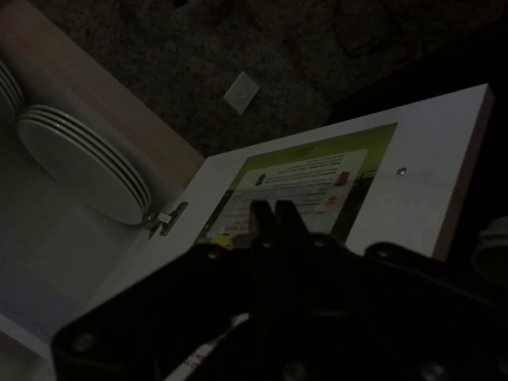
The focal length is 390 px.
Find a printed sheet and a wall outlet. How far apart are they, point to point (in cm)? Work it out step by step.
Printed sheet: pixel (302, 175), depth ~ 41.4 cm
Wall outlet: pixel (243, 93), depth ~ 105.7 cm
Gap in the image plane ~ 24.9 cm
Depth gap = 105.7 - 41.4 = 64.3 cm
Straight-line distance = sqrt(gap in the image plane**2 + depth gap**2) = sqrt(24.9**2 + 64.3**2) = 69.0 cm
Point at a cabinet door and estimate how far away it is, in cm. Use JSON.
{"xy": [440, 143], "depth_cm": 30.4}
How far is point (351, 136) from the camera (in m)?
0.40
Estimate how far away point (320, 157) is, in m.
0.41
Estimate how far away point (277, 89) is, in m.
1.12
